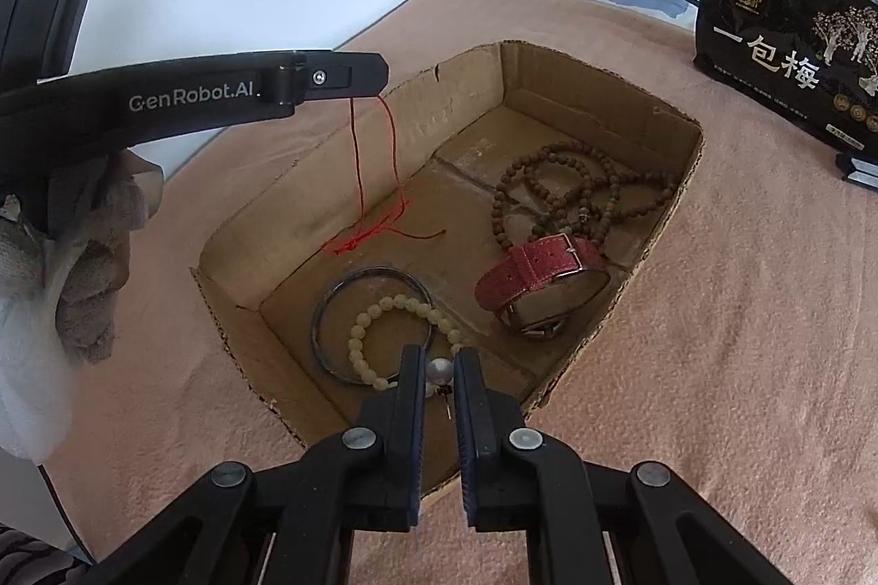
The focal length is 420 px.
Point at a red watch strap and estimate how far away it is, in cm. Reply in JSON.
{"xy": [532, 266], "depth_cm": 17.1}
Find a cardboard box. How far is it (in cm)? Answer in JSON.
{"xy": [479, 110], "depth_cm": 30.7}
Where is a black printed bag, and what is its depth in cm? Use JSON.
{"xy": [767, 48], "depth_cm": 24.9}
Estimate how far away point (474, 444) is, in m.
0.074
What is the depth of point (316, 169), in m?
0.237
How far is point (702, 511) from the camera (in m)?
0.048
